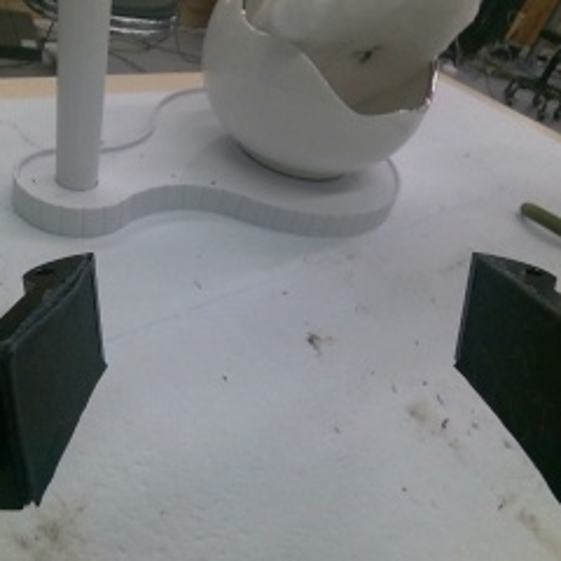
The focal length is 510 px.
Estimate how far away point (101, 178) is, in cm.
25.1
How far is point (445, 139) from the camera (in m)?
0.499
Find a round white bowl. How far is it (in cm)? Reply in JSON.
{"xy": [279, 108], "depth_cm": 25.4}
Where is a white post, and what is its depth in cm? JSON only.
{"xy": [82, 111], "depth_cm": 21.7}
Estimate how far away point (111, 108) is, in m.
0.318
